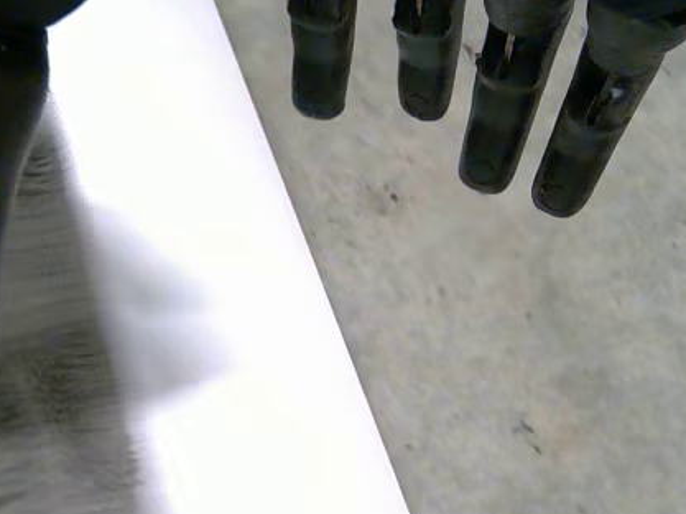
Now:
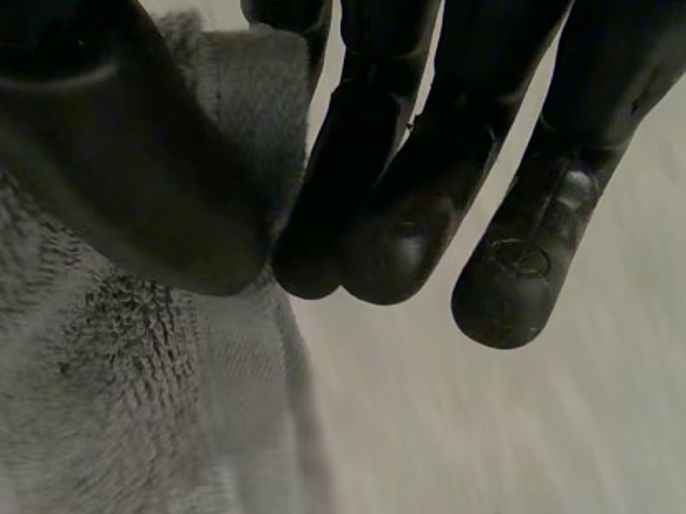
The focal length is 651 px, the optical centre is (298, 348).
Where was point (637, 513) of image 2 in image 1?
out of view
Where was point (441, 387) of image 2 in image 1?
out of view
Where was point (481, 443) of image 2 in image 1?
out of view
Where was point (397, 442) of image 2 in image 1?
out of view
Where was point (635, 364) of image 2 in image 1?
out of view
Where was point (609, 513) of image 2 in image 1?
out of view
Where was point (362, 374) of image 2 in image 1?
[616, 493]
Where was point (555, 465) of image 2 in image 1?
out of view
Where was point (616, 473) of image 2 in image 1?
out of view
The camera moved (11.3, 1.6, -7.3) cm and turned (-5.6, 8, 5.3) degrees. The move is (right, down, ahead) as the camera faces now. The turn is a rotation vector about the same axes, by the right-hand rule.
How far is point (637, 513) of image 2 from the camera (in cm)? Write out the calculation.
In image 1: out of view, so can't triangulate
Estimated depth ≈ 56.3 cm
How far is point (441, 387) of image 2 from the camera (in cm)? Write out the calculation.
In image 1: out of view, so can't triangulate
Estimated depth ≈ 56.9 cm
